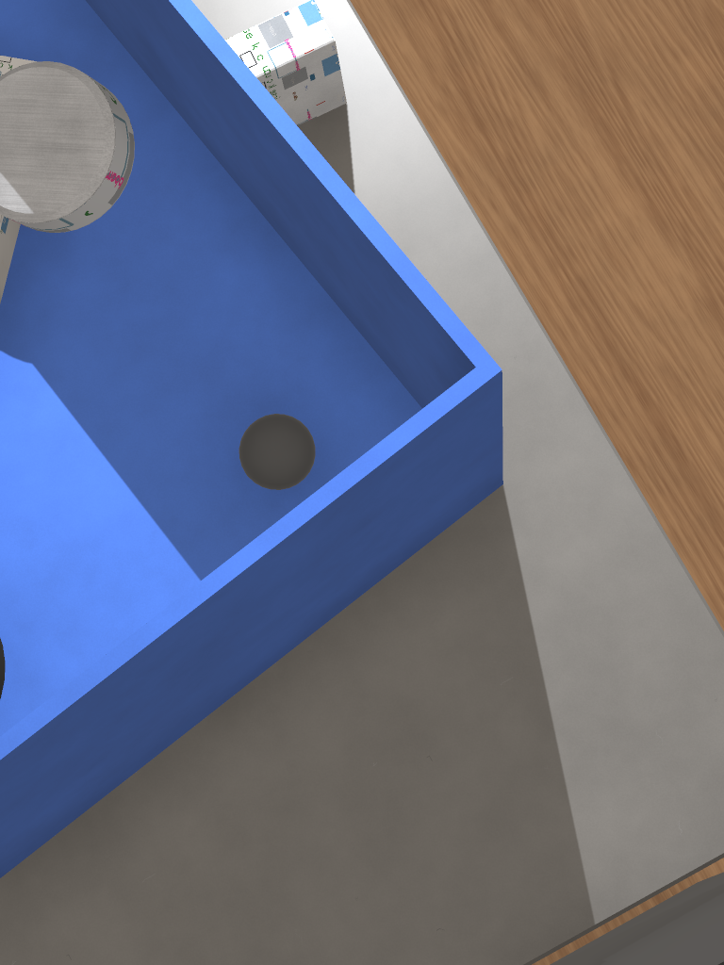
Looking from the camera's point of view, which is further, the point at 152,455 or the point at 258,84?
the point at 152,455

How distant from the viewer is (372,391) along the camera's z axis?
3.652 ft

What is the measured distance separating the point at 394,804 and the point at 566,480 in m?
0.19

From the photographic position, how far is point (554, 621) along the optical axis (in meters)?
1.08

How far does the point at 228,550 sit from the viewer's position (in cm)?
109.9

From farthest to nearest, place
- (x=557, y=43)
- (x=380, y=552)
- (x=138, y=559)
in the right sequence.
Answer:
1. (x=557, y=43)
2. (x=138, y=559)
3. (x=380, y=552)

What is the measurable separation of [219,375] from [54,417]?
92 millimetres

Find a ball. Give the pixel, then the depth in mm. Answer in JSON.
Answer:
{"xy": [277, 451], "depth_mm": 1069}

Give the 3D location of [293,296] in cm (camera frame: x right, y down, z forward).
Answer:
(-3.7, -10.1, 112.8)

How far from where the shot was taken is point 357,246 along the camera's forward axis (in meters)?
0.94

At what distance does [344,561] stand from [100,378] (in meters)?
0.21

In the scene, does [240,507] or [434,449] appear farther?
[240,507]

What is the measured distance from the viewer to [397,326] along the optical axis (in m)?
1.00

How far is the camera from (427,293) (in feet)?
2.94

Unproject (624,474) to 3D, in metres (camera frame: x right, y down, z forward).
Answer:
(0.138, -0.004, 1.097)

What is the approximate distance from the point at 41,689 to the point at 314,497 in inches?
10.86

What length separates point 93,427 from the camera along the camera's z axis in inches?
44.06

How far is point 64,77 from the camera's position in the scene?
1.07 metres
